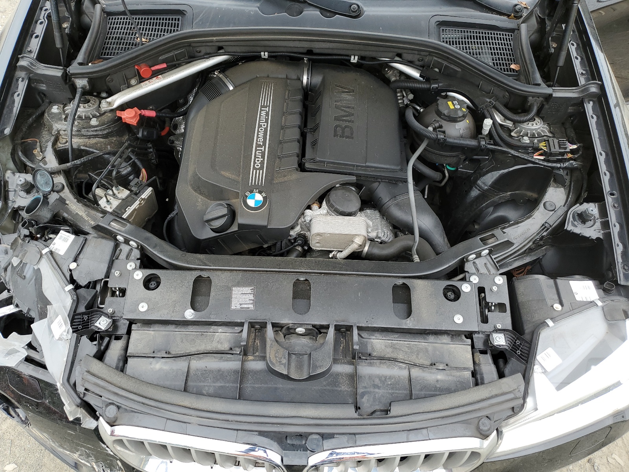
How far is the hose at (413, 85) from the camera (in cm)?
132.0
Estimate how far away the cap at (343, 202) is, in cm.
118.5
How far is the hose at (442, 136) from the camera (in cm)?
122.5
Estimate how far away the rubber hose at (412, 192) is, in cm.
115.0
